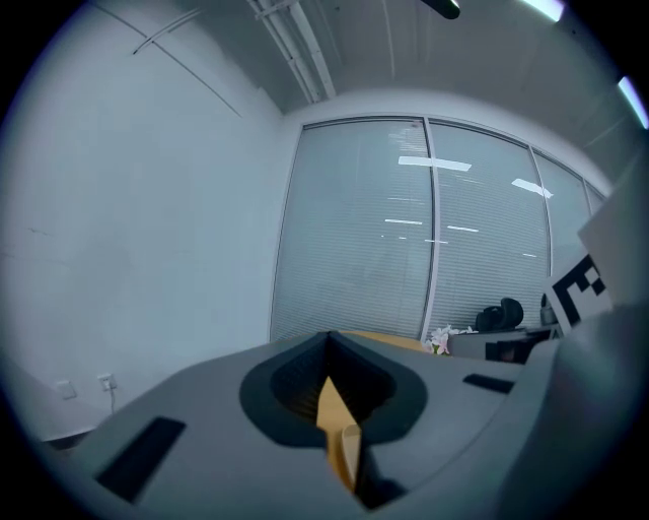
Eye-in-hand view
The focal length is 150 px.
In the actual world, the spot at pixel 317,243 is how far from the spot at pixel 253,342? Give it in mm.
911 millimeters
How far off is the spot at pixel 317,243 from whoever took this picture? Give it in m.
1.010 meters
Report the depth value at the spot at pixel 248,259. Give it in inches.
40.6 inches
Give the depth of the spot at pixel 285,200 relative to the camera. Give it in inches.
43.0 inches
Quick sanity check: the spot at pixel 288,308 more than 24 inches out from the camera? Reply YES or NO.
YES
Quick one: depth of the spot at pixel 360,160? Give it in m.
0.964 meters
